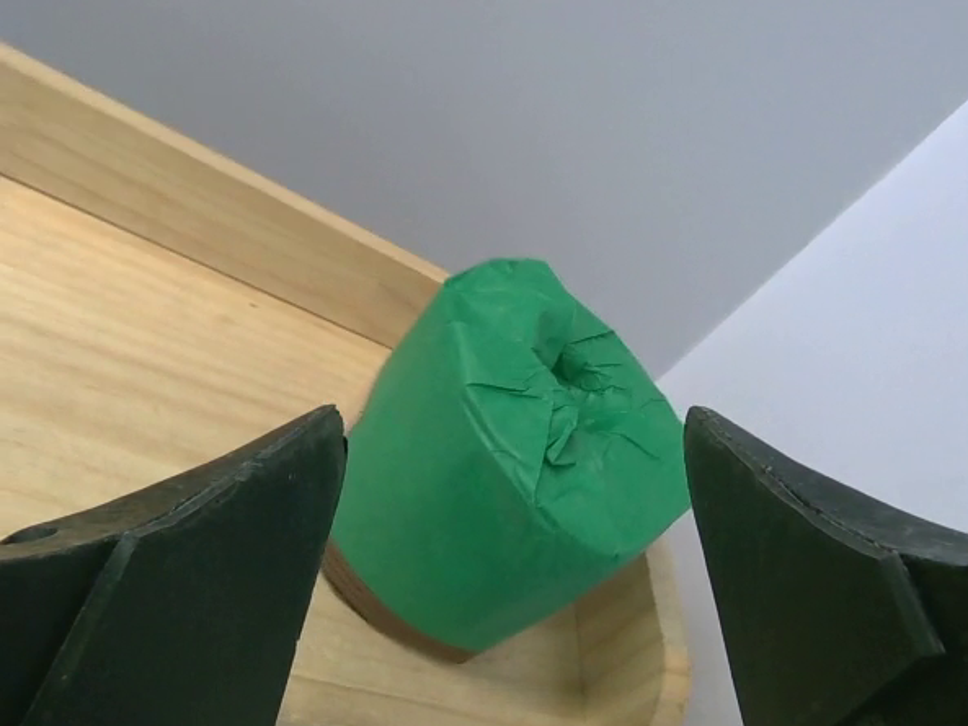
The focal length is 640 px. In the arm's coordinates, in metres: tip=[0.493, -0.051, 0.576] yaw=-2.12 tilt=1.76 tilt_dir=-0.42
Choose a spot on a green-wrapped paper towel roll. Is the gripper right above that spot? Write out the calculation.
Green-wrapped paper towel roll: at (516, 469)
Spot straight below the gripper: (292, 659)
Error right in the image ~ 0.019 m
Error up in the image ~ 0.015 m
Image right, in the arm's axes = (cos(yaw), sin(yaw)) = (cos(-2.12), sin(-2.12)) = (-0.522, -0.853)
Image up, in the arm's axes = (-sin(yaw), cos(yaw)) = (0.853, -0.522)
Move = error right * image right + error up * image up = 0.019 * (-0.522, -0.853) + 0.015 * (0.853, -0.522) = (0.003, -0.024) m
New position = tip + move = (0.493, -0.051) + (0.003, -0.024) = (0.496, -0.075) m
Distance to move = sqrt(0.003**2 + (-0.024)**2) = 0.024 m
Lined up (within 0.02 m)? 0.024 >= 0.02, so no
